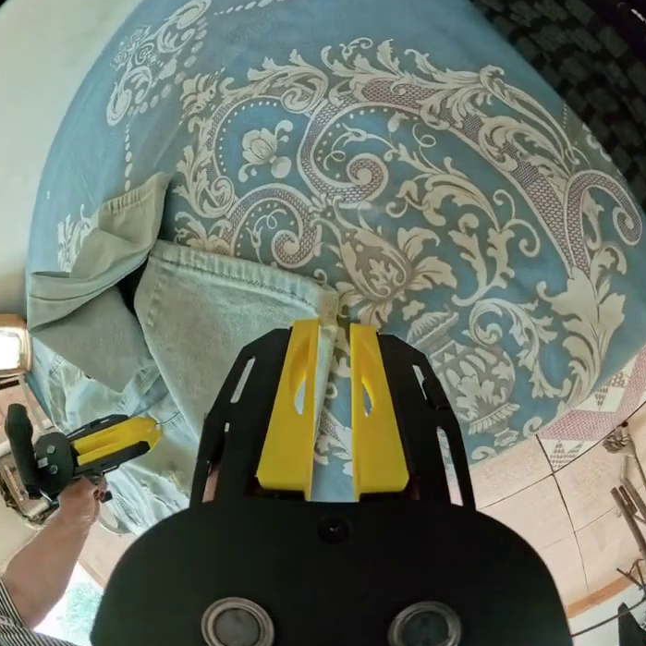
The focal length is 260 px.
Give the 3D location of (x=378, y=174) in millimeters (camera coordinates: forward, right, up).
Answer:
(153, 36, 98)

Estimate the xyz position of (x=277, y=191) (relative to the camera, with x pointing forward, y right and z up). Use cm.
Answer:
(17.9, -3.4, 9.8)

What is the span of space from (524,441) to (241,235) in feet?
0.932

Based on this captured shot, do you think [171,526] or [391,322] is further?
[391,322]

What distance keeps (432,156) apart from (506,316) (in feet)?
0.373

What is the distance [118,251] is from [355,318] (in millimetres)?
240

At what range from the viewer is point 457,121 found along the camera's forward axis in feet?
0.411

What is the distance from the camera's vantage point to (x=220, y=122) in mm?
180

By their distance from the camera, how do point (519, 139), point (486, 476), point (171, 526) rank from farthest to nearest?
point (486, 476), point (519, 139), point (171, 526)

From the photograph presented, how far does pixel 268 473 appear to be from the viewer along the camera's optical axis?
0.060 metres

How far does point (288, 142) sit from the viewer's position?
16.7 centimetres

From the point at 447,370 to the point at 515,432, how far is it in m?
0.081

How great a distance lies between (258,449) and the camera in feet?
0.213

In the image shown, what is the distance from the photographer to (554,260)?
124 millimetres

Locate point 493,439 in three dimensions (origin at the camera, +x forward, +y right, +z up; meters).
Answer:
(0.163, 0.132, -0.090)

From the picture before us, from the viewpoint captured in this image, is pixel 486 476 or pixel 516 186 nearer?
pixel 516 186

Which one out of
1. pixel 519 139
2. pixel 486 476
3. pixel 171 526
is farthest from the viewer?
pixel 486 476

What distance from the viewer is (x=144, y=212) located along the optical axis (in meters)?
0.214

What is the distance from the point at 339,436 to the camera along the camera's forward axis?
203 millimetres

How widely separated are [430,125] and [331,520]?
0.666 ft

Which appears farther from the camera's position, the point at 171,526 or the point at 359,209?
the point at 359,209

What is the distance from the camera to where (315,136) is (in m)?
0.159

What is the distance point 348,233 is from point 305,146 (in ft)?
0.244
